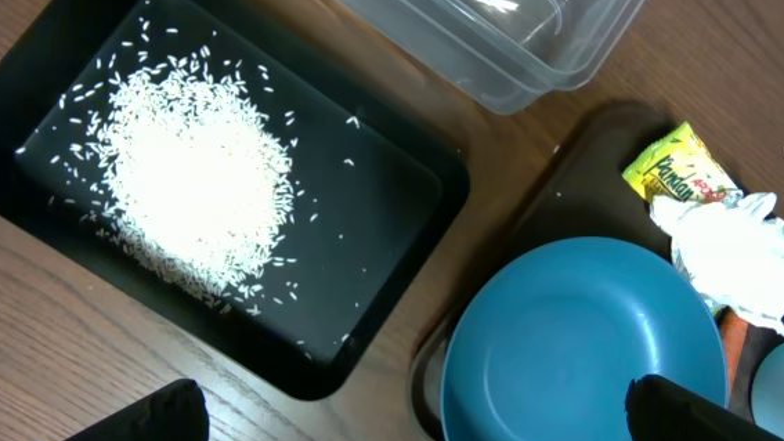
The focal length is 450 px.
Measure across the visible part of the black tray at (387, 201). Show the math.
Real size ≈ 28.5 cm
Edges: (18, 42), (407, 284)
Apparent size = √((407 - 18)² + (284 - 42)²) = 458 px
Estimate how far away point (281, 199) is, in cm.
31.4
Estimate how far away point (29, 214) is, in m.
0.29
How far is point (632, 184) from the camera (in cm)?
34.3
